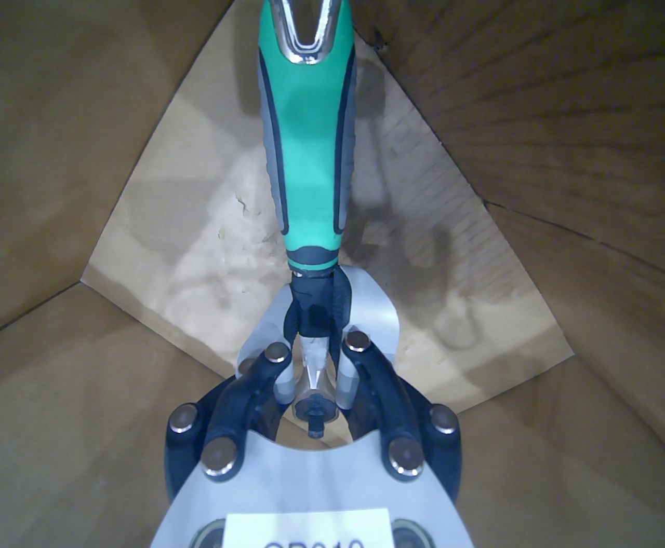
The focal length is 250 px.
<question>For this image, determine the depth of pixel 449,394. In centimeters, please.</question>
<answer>19.8 cm</answer>
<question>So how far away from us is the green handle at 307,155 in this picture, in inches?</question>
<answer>2.9 in</answer>
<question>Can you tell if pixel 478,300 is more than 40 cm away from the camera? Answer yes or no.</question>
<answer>No</answer>
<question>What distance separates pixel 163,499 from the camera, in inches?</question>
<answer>5.0 in</answer>
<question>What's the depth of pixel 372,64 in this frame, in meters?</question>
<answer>0.104 m</answer>
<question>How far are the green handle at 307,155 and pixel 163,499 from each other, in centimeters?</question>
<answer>18.3 cm</answer>
